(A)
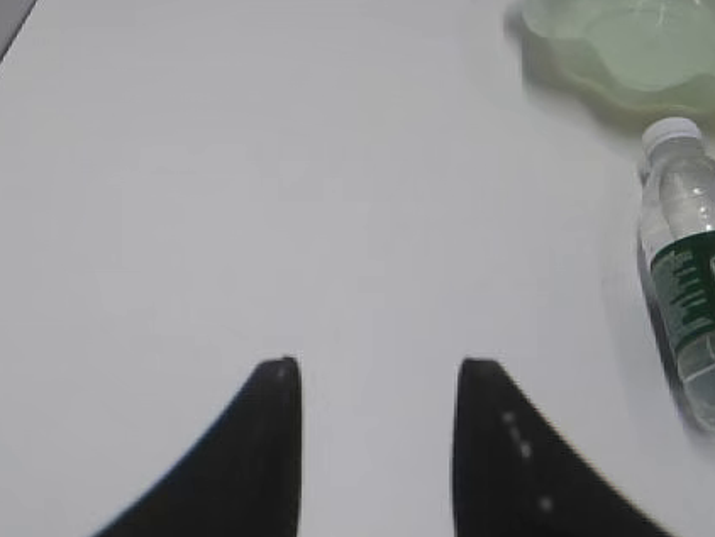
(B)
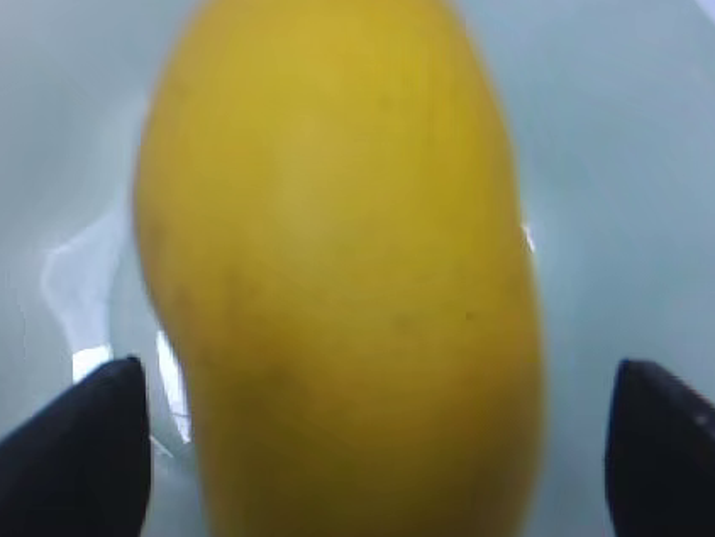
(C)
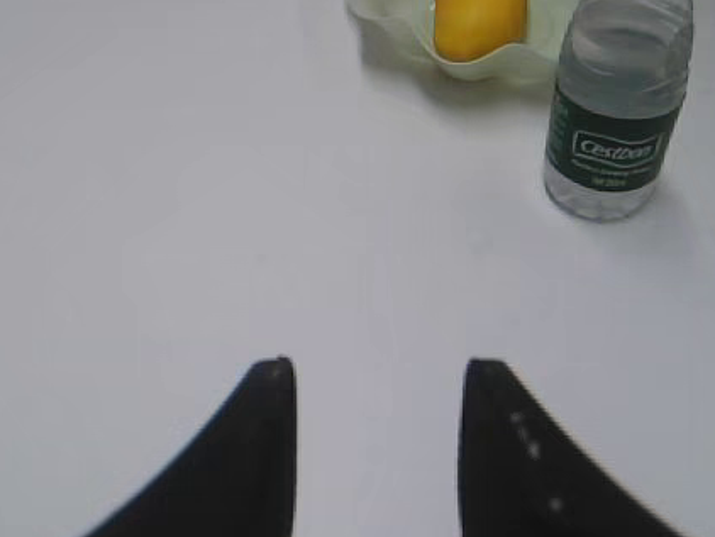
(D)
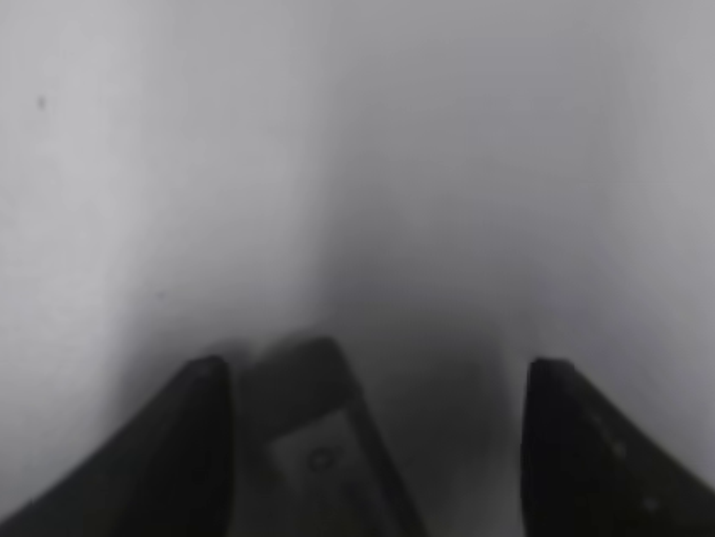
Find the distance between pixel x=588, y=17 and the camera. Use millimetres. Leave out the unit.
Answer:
125
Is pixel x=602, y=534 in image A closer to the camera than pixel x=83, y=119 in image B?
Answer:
Yes
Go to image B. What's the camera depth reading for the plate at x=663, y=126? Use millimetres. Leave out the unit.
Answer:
178
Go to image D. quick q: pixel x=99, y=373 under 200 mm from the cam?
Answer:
Yes
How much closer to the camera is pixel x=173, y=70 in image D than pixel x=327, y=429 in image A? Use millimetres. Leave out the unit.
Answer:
267
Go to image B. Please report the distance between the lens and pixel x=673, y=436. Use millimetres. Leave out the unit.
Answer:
99
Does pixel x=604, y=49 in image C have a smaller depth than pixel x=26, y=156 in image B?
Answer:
No
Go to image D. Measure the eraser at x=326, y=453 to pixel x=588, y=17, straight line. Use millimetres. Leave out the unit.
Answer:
76
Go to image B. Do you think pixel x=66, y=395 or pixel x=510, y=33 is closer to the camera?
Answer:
pixel x=66, y=395
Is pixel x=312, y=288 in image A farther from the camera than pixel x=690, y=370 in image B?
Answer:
Yes
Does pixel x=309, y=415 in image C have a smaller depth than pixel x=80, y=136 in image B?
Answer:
No
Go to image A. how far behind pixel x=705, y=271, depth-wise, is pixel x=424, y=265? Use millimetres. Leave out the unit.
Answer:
66
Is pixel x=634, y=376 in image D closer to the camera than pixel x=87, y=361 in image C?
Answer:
Yes
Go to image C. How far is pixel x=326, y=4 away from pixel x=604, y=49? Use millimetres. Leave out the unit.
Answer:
266
